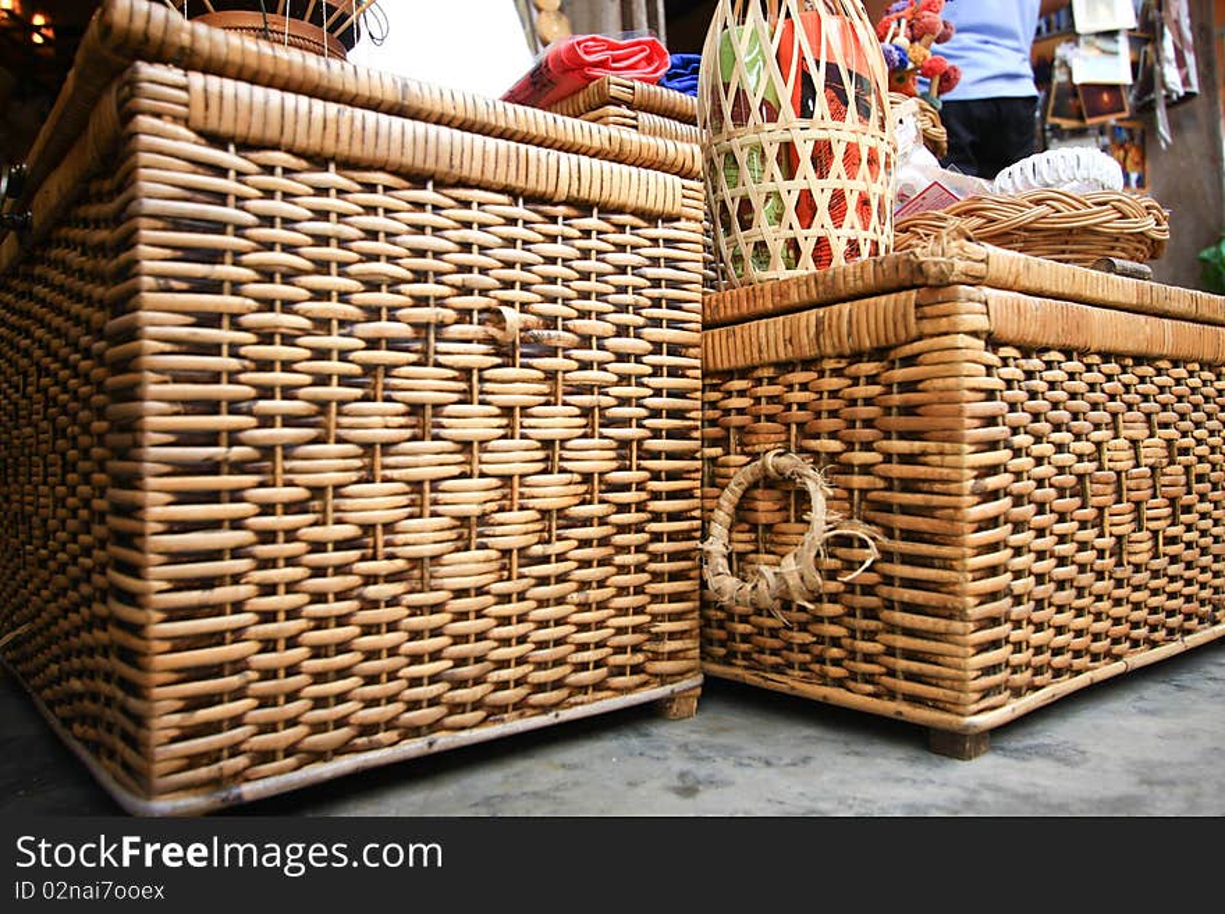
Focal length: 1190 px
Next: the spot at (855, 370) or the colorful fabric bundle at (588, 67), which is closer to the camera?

Closer: the spot at (855, 370)

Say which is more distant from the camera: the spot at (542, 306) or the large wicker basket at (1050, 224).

Looks like the large wicker basket at (1050, 224).

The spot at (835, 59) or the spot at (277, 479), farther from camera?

The spot at (835, 59) is more distant.

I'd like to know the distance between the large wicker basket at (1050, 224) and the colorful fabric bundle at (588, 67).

2.0 feet

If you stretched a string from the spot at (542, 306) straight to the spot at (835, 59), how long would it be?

Straight line: 1.7 feet.

